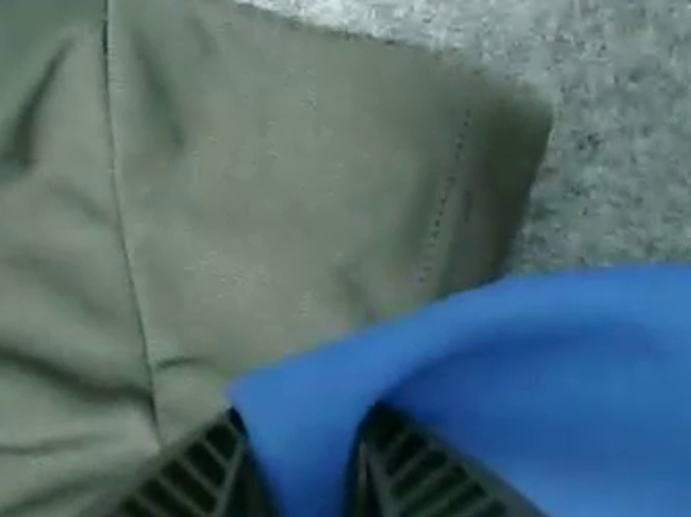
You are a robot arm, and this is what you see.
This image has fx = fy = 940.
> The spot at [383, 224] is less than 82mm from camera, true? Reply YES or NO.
NO
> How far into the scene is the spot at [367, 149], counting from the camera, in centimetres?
approximately 19.9cm
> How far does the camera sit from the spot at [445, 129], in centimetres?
approximately 20.0cm
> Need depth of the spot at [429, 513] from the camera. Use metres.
approximately 0.102m
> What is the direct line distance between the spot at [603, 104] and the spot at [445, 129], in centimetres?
approximately 3.3cm
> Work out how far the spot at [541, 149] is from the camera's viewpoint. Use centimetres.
approximately 20.1cm
